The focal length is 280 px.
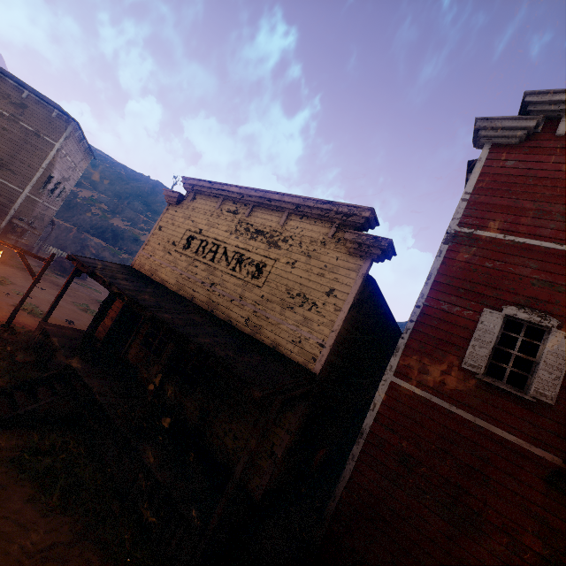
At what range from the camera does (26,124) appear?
19109 millimetres

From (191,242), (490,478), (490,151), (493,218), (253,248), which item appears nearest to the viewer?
(490,478)

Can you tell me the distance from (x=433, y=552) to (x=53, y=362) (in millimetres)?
11428

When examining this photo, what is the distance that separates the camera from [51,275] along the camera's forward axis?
2269 cm

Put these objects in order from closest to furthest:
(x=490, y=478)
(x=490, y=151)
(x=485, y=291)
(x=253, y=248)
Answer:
1. (x=490, y=478)
2. (x=485, y=291)
3. (x=490, y=151)
4. (x=253, y=248)

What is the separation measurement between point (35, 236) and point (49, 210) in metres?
2.68

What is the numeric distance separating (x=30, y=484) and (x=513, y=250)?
11098 mm

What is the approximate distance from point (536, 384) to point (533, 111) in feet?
21.7

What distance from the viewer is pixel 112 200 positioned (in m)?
50.5

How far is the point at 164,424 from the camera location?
7.97 m

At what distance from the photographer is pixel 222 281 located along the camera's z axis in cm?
987

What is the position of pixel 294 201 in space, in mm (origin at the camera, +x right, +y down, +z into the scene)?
(390, -2674, 9250)

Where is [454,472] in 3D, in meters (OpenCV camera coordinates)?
(3.27, 3.62, 5.40)

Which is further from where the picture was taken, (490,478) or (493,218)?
(493,218)

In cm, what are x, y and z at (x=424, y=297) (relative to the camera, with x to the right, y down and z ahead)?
(339, 35, 675)

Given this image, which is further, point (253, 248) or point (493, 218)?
point (253, 248)

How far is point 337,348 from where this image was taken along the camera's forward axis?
7.67 m

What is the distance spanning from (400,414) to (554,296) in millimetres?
3914

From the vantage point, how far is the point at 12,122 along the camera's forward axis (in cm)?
1883

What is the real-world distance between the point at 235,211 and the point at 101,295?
20.7m

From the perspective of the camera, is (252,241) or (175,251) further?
(175,251)

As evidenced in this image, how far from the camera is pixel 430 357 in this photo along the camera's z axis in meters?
6.28

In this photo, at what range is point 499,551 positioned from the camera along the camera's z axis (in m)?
4.79
